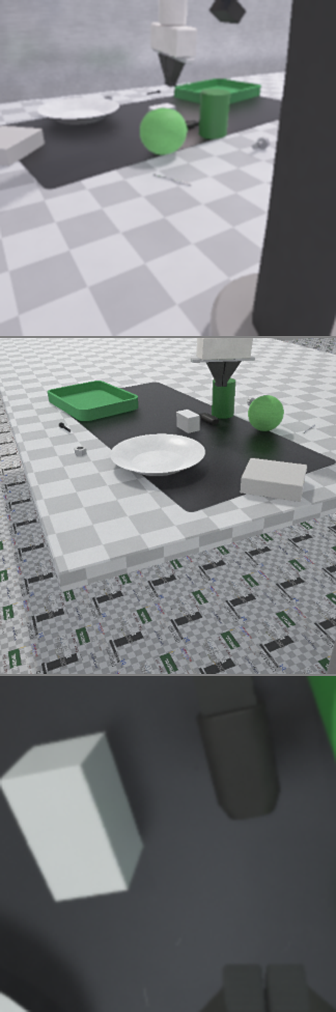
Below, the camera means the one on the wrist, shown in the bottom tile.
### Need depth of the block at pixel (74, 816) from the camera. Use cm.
About 17.0 centimetres.

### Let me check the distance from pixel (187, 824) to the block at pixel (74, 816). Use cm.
4.7 centimetres

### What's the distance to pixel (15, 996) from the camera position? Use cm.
Estimated at 25.6 centimetres.

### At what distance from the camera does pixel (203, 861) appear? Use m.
0.207 metres or so.

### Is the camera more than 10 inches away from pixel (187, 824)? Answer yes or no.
no

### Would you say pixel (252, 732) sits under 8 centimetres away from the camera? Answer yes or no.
no

